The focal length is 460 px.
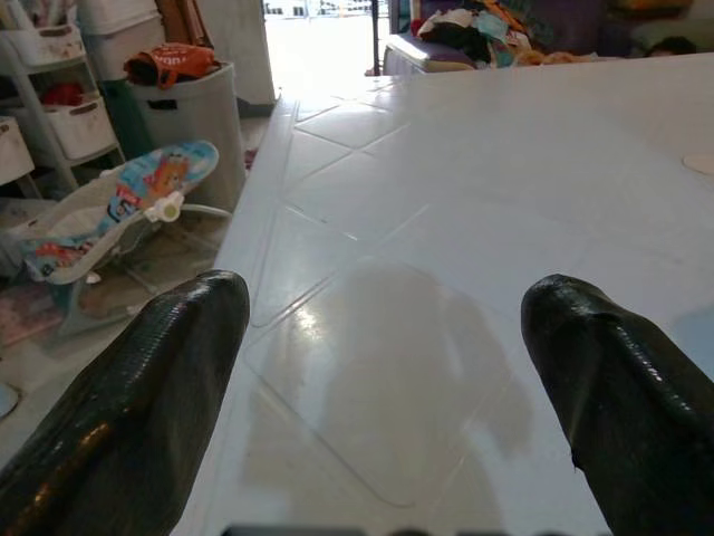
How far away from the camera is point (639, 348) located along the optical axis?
69 mm

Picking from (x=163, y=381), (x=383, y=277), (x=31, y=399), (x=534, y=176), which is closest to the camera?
(x=163, y=381)

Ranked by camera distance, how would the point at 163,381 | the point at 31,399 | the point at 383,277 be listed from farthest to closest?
the point at 31,399, the point at 383,277, the point at 163,381

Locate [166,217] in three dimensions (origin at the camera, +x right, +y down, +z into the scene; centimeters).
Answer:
(-52.8, -13.7, 122.1)

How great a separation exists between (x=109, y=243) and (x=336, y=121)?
92.6 cm

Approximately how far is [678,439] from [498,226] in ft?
0.857

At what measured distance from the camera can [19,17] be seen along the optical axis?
1185 mm

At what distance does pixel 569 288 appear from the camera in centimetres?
9.3

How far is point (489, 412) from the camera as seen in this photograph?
0.191 m

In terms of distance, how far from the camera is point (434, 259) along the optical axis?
28.2 centimetres

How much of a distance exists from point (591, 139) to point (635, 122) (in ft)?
0.248

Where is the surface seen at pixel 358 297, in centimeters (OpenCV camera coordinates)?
(-0.2, 1.7, 25.4)

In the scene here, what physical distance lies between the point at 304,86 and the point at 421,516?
59.4 centimetres

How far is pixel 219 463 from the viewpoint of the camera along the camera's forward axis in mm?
175

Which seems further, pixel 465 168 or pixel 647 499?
pixel 465 168

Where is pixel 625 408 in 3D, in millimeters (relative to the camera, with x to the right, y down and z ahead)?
(40, 21, 68)

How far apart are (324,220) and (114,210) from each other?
128.6 cm

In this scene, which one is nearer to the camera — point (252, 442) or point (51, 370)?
point (252, 442)

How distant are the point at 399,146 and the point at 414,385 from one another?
28.8 centimetres

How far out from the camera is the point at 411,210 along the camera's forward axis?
1.095ft

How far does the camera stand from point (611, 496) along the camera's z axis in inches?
2.86

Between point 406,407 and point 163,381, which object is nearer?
point 163,381

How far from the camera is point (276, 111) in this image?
1.787 ft
